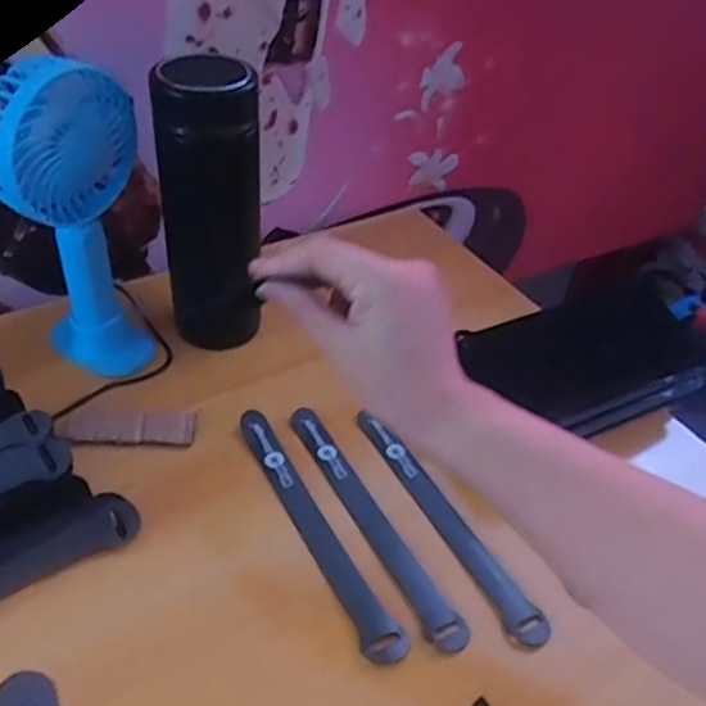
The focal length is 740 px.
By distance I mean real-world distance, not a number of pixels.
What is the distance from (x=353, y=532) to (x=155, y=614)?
129 millimetres

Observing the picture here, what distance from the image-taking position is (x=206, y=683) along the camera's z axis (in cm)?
39.5

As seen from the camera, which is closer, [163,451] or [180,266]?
[163,451]

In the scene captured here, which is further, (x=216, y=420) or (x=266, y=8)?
(x=266, y=8)

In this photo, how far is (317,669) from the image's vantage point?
40.2 centimetres

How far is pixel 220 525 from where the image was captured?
0.471 metres

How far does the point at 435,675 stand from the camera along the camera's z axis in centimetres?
40.3

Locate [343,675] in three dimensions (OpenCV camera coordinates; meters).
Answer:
(-0.005, 0.175, 0.400)

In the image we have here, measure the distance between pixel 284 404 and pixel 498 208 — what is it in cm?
52.3

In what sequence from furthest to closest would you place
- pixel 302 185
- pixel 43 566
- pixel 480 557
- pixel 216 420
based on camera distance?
pixel 302 185 > pixel 216 420 > pixel 480 557 > pixel 43 566

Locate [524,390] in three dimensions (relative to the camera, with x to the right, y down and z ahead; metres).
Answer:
(0.172, 0.038, 0.738)

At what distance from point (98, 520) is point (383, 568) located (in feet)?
0.578

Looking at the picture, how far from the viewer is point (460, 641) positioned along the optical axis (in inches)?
16.73

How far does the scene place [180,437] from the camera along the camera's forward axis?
521mm

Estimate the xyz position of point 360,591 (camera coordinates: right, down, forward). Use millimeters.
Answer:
(4, 142, 439)

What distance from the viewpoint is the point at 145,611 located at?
42.1cm

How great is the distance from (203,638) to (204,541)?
0.214 feet

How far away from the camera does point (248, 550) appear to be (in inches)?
18.15

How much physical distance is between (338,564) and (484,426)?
5.80 inches

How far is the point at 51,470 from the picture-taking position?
441 millimetres

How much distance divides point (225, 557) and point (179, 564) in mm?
28

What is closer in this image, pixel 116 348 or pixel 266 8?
pixel 116 348

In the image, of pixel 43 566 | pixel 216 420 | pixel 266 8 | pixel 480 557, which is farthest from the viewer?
pixel 266 8
